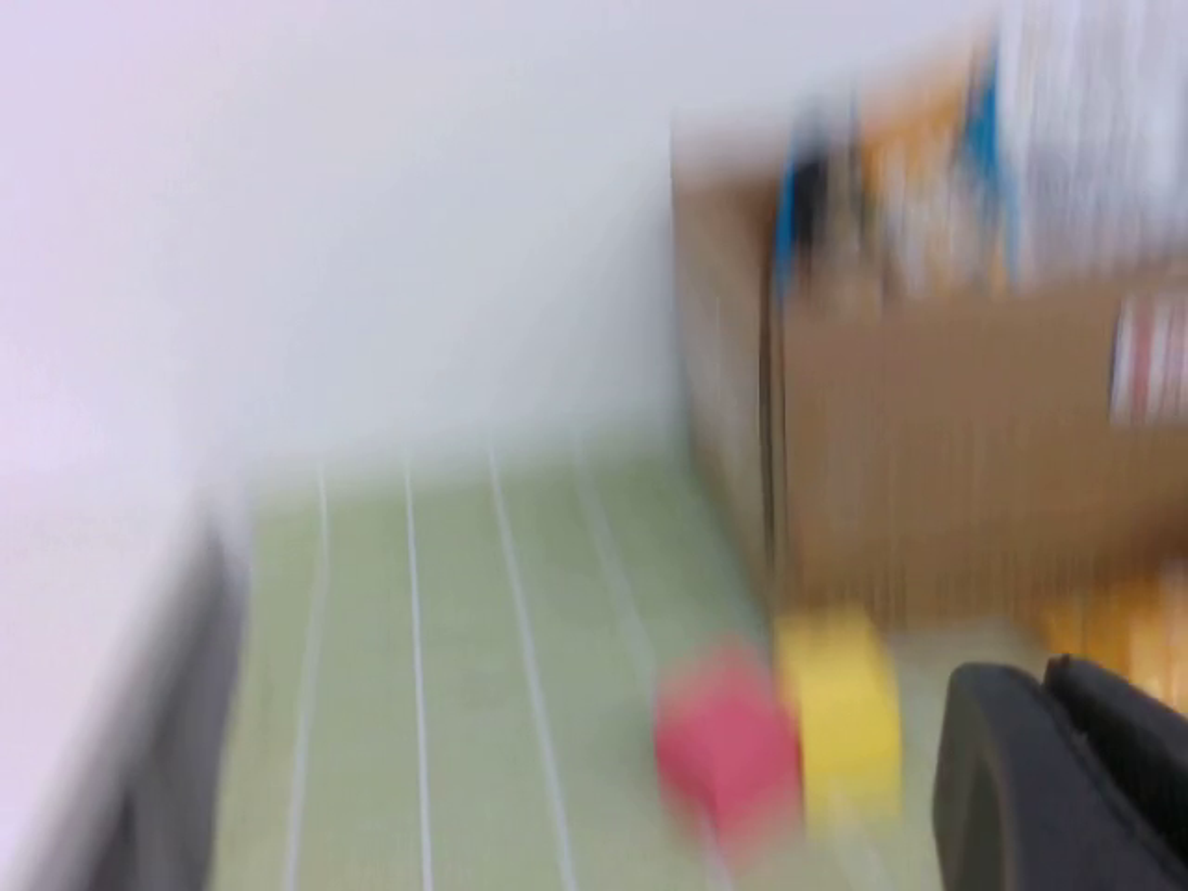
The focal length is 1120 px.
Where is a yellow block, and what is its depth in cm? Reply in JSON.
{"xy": [839, 706], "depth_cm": 40.5}
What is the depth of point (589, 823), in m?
0.419
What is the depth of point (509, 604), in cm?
55.7
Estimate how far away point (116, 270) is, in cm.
62.4
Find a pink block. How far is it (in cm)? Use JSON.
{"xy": [728, 745], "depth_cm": 39.3}
